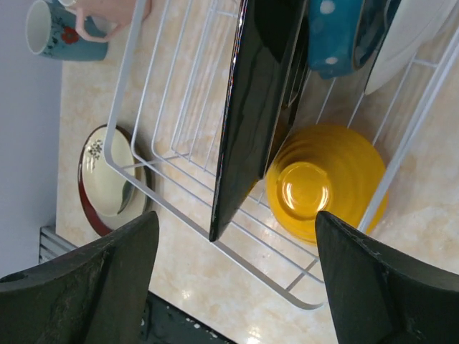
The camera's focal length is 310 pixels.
Prompt: Quick check: is the hand left or right of the dish rack at 187,59 in the frame?
Response: right

Prompt: Toward the yellow bowl at 326,170, does the dish rack at 187,59 need to move up or down in the image?
Response: down

Prompt: Look at the yellow bowl at 326,170: is the dish rack at 187,59 to its left or its right in the photo?
Response: left

Prompt: is the yellow bowl at 326,170 closer to the camera than the dish rack at 187,59 or farther? one word please
Response: closer

